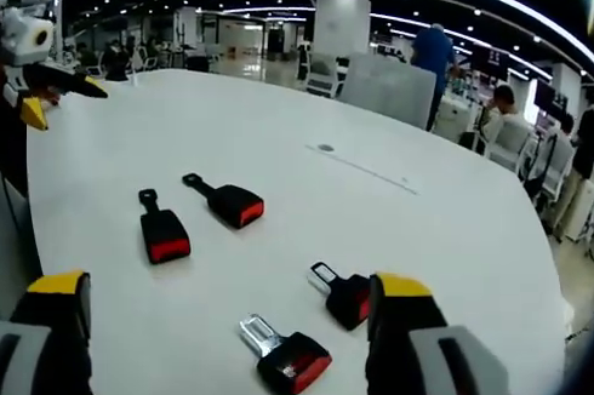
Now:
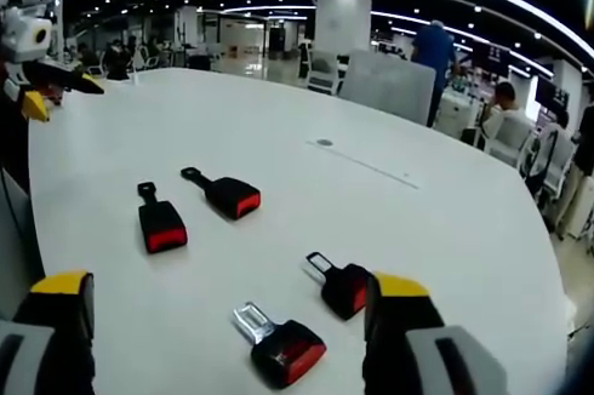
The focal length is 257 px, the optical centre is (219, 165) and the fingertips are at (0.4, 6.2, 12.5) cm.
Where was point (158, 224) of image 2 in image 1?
[160, 234]
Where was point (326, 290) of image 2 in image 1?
[331, 300]
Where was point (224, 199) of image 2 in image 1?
[227, 207]
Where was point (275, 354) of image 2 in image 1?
[282, 367]
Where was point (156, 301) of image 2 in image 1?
[160, 311]
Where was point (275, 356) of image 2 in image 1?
[282, 369]
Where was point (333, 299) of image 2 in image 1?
[338, 310]
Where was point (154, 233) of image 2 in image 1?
[157, 243]
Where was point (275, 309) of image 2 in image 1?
[281, 321]
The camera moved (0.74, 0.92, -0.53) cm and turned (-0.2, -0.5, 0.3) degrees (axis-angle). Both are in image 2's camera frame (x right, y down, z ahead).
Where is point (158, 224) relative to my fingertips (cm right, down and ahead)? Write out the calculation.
In image 1: (160, 234)
Lens distortion: small
Corrected for the turn = (160, 234) rotated by (0.2, 0.5, -0.3) degrees = (163, 233)
Parallax in y = 233 - 224 = 9 px, too small to triangulate
Depth ≈ 28.2 cm
Right of the camera ≈ -7.0 cm
Down from the camera ≈ 6.8 cm
Offset = (right, down, depth) - fingertips = (-7.0, 6.8, 28.2) - (0.4, 6.2, 12.5) = (-7.4, 0.6, 15.7) cm
Between the fingers? no
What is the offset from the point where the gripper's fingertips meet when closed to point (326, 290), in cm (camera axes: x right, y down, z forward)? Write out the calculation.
In image 1: (331, 300)
Lens distortion: too large to triangulate
Depth ≈ 21.4 cm
Right of the camera ≈ 10.4 cm
Down from the camera ≈ 12.2 cm
Offset = (right, down, depth) - fingertips = (10.4, 12.2, 21.4) - (0.4, 6.2, 12.5) = (10.0, 6.0, 8.9) cm
Between the fingers? no
